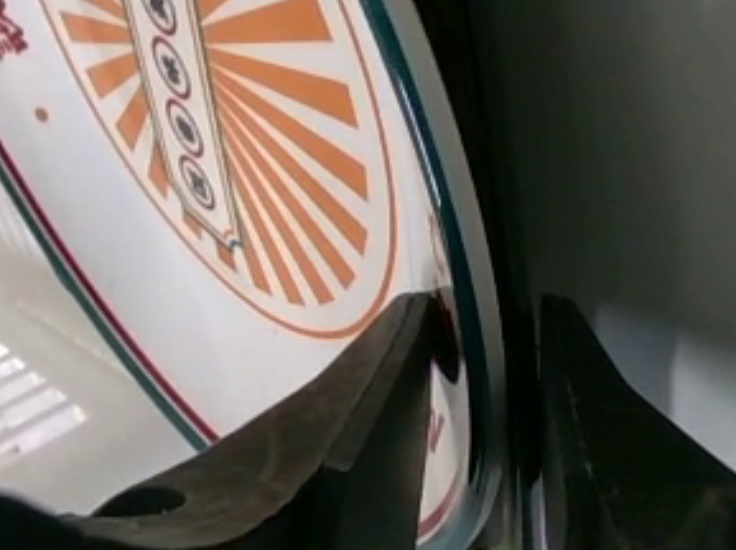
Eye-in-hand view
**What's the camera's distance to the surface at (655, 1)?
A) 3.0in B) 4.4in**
B)

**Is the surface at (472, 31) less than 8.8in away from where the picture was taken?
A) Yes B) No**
A)

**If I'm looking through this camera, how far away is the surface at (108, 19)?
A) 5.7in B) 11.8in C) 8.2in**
C)

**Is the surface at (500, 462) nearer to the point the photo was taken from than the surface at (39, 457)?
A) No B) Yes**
B)

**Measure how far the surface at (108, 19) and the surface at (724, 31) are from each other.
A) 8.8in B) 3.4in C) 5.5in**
C)

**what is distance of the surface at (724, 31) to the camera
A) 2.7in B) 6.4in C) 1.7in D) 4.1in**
D)

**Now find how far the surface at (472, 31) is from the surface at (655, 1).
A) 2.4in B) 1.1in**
B)

